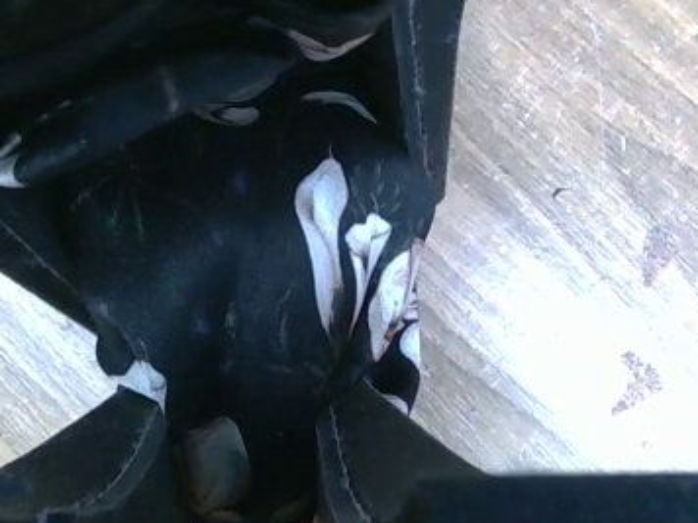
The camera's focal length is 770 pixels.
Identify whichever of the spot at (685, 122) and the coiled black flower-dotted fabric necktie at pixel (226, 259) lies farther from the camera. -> The spot at (685, 122)
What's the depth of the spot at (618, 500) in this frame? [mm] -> 34 mm
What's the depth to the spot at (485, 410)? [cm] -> 17.4 cm
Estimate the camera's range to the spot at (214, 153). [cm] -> 9.4 cm
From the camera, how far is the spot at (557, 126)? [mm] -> 176 mm
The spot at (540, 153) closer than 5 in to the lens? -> Nope
